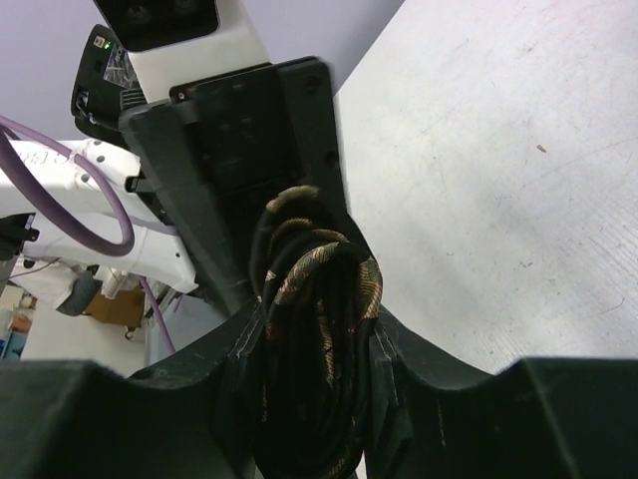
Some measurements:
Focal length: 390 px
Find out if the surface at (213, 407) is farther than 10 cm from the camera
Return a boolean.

False

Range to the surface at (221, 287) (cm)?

Depth: 16.1 cm.

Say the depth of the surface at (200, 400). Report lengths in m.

Around 0.056 m.

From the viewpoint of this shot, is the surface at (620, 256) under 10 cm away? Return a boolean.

False

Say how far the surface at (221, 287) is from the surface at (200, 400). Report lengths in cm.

approx 10.8 cm

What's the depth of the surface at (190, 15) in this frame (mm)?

Somewhere near 148 mm.

